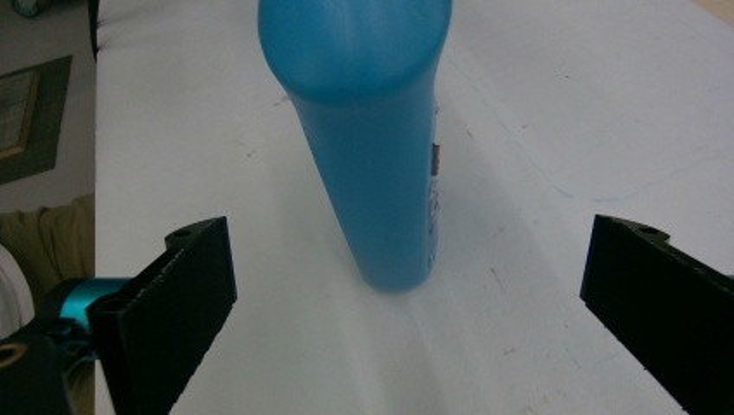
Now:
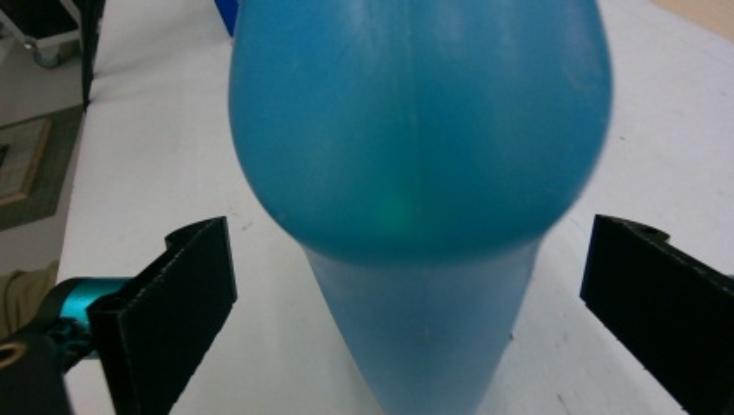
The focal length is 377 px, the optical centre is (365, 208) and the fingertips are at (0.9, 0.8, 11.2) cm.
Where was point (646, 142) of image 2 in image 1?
[586, 81]
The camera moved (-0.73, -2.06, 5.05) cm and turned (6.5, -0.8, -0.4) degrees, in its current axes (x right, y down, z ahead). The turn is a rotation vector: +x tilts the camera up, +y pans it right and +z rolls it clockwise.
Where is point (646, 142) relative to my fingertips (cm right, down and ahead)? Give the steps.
Same point in image 1: (586, 81)
Lens distortion: small
Without the rotation = (586, 81) rotated by (-6.5, 0.8, 0.4) degrees = (587, 128)
Parallax in x = 587 - 646 = -59 px
Pixels from centre = 587 - 365 = 222 px
Depth = (focal length × move right - pixels from centre × move ahead) / parallax = (377 × (-0.73) - 222 × 5.05) / (-59) = (-275.21 - 1121.1) / (-59) = -1396.31 / (-59) = 23.7 cm
Right of the camera ≈ 17.9 cm
Down from the camera ≈ -4.2 cm
Offset = (right, down, depth) - fingertips = (17.9, -4.2, 23.7) - (0.9, 0.8, 11.2) = (17.0, -5.0, 12.5) cm
Between the fingers? no
